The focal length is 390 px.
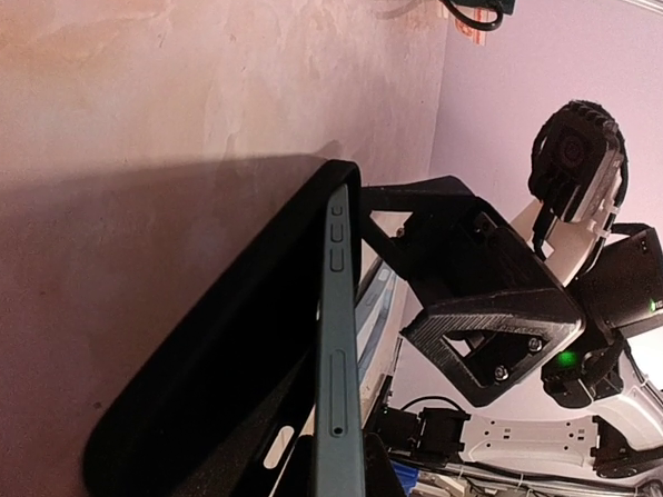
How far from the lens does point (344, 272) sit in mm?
104

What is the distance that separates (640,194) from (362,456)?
728mm

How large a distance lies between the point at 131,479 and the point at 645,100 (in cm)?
79.5

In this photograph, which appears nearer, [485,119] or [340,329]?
[340,329]

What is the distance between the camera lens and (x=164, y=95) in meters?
0.067

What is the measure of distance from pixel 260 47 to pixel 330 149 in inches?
2.79

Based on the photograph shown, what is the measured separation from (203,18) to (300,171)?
72 mm

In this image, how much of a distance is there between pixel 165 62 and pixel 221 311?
5.7 centimetres

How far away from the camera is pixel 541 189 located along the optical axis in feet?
0.574

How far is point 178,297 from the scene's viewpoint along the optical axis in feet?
0.279

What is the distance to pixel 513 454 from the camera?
464mm

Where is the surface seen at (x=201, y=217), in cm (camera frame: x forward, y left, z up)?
(8.8, 3.0, 0.7)

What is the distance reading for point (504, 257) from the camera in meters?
0.193

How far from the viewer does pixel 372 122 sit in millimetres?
215

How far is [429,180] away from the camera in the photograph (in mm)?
211

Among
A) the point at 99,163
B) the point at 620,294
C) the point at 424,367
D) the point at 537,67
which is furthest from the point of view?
the point at 424,367

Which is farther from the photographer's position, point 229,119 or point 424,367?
point 424,367

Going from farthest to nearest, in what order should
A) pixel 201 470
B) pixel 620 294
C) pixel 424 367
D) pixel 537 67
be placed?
pixel 424 367
pixel 537 67
pixel 620 294
pixel 201 470

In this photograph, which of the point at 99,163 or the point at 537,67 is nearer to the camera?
the point at 99,163

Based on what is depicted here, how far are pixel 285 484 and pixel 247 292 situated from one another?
0.155ft

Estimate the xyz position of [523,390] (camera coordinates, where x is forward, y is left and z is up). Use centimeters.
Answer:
(69.9, -39.1, -28.8)

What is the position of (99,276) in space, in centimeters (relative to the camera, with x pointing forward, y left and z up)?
(6.1, 4.1, -0.5)

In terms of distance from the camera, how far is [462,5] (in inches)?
13.82
